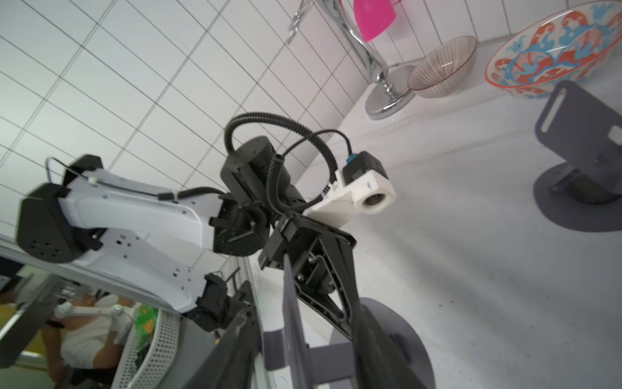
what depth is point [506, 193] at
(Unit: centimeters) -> 27.8 centimeters
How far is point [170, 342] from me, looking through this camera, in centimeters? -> 68.5 centimeters
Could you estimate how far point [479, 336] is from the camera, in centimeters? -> 22.5 centimeters
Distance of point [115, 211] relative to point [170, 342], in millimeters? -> 599 millimeters
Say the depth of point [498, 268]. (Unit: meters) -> 0.244 meters
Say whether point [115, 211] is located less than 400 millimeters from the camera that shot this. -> yes
